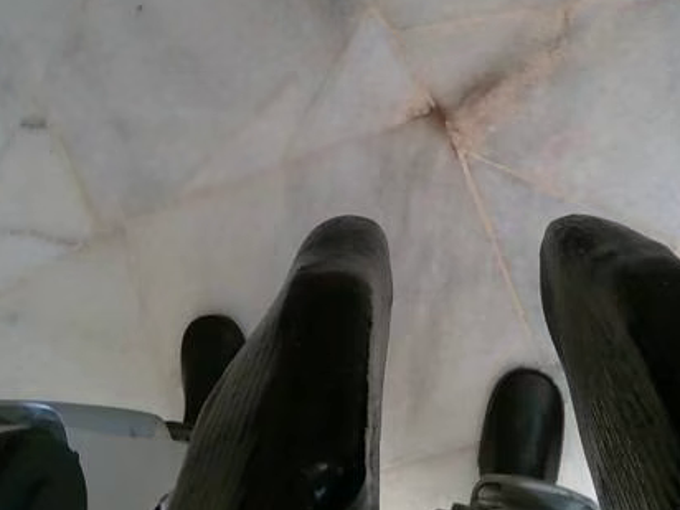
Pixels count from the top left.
Distance between the surface at 220,28 and the surface at 354,164 please

22.5 cm

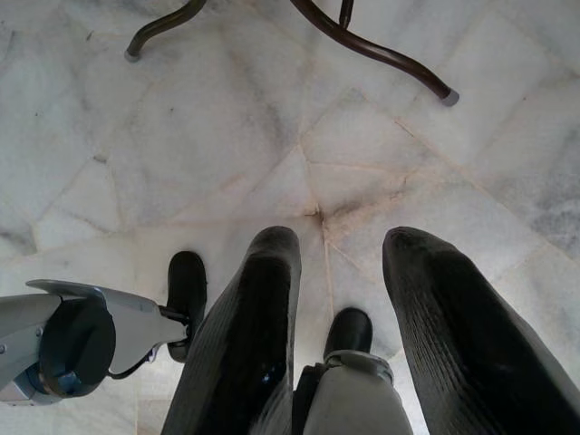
Distance between the surface at 452,182 and the surface at 24,236 please

86.8 cm

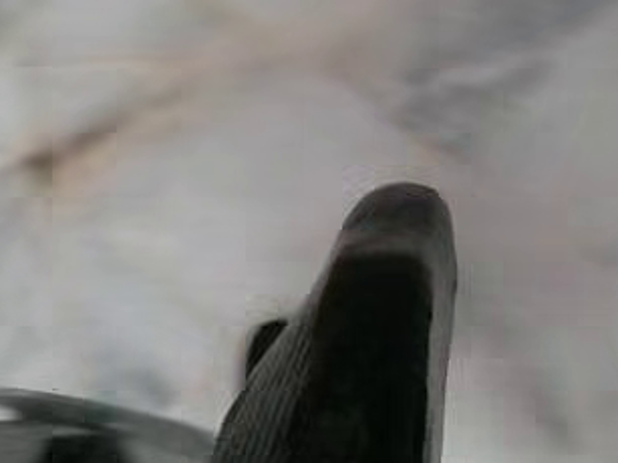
Distance between the surface at 43,13 and the surface at 395,103 please

39.0 cm

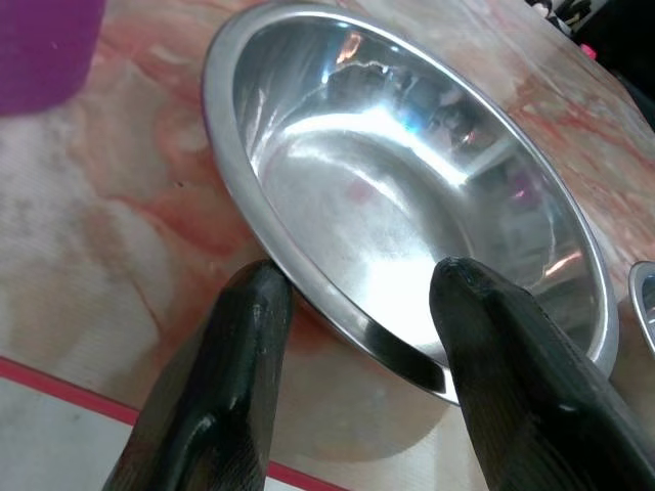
Distance between the surface at 514,310 and the surface at 463,319 please

1.5 cm

